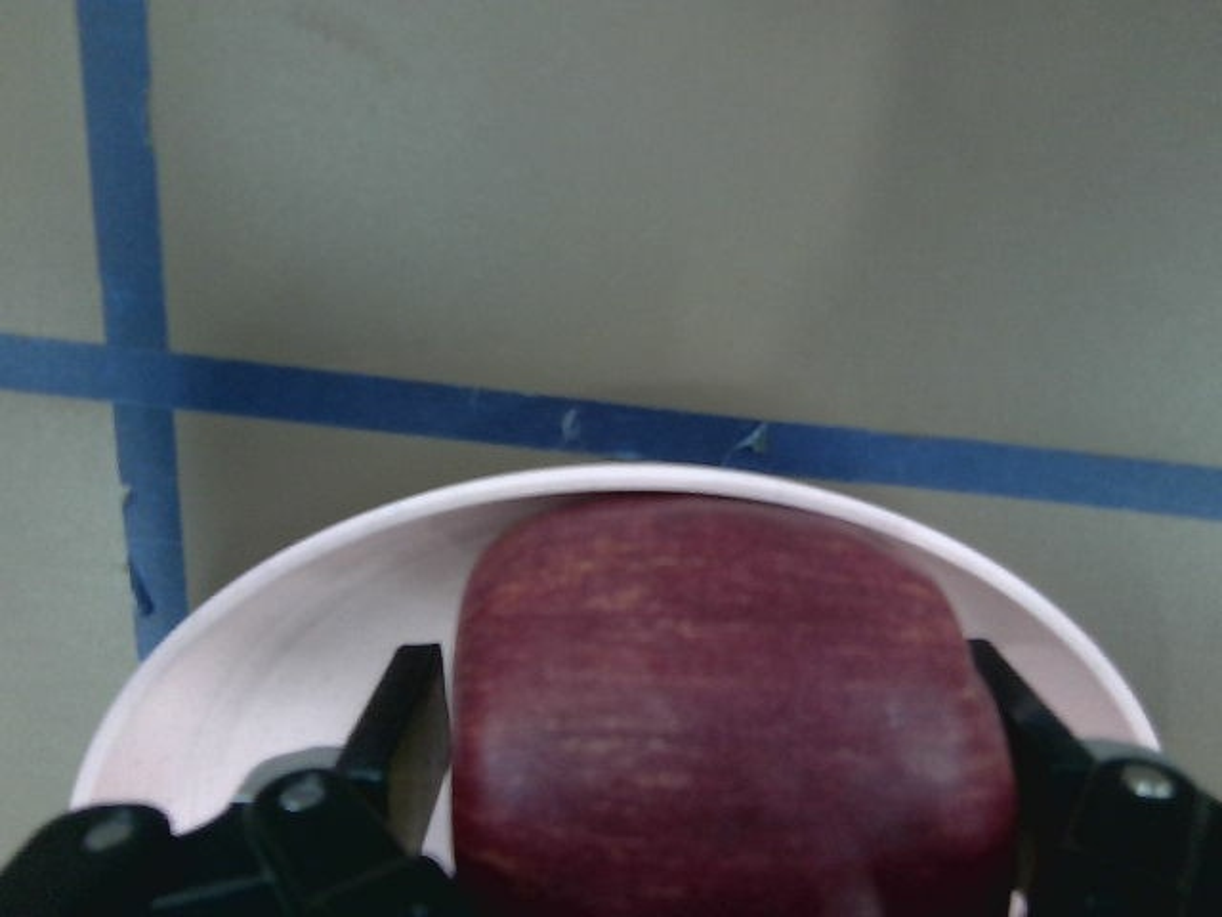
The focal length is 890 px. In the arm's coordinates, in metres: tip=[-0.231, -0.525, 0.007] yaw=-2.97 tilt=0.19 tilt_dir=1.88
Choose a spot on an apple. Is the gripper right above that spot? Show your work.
Apple: at (722, 707)
Where the gripper would land: (686, 640)
Error right in the image: about 0.000 m
Error up in the image: about 0.033 m (as if seen from straight overhead; perspective puts the point's pixel below the landing spot)
Image right, in the arm's axes = (cos(yaw), sin(yaw)) = (cos(-2.97), sin(-2.97)) = (-0.985, -0.171)
Image up, in the arm's axes = (-sin(yaw), cos(yaw)) = (0.171, -0.985)
Move = error right * image right + error up * image up = 0.000 * (-0.985, -0.171) + 0.033 * (0.171, -0.985) = (0.006, -0.033) m
Target = tip + move = (-0.231, -0.525) + (0.006, -0.033) = (-0.225, -0.558) m
Length of the move = sqrt(0.006^2 + (-0.033)^2) = 0.034 m
Lined up (within 0.02 m)? 0.034 >= 0.02, so no
